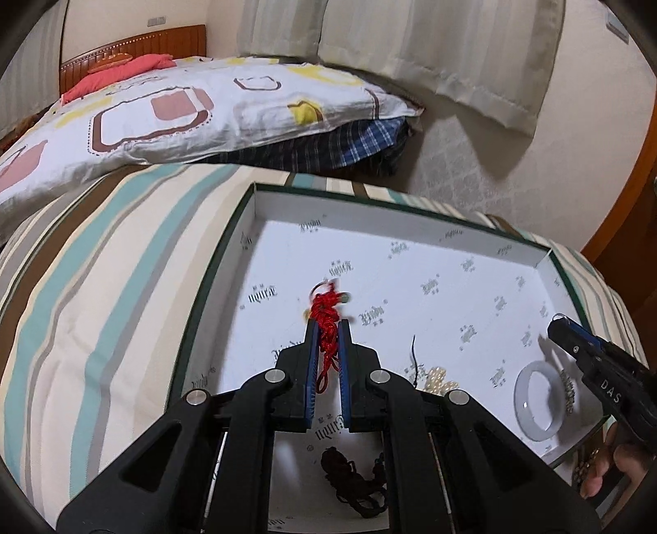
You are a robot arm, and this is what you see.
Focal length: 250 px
I'd like to know the distance between the spot at 316,422 and the spot at 228,203. (in cm) Number only.
19.3
How much distance separates the camera from the spot at 316,422, in cm? Number only.
11.2
which of the spot at 425,265 and the spot at 166,141 does the camera see from farther away
spot at 166,141
Does the spot at 280,266 or the spot at 192,107 sit farther from the camera?
spot at 192,107
